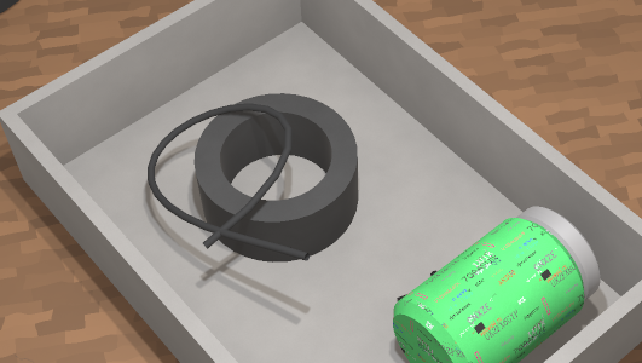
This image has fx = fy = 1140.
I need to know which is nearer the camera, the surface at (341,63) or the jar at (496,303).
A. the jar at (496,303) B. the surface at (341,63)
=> A
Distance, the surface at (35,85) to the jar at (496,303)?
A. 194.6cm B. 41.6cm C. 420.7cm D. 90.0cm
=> B
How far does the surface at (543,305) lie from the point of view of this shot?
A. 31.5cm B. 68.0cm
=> B
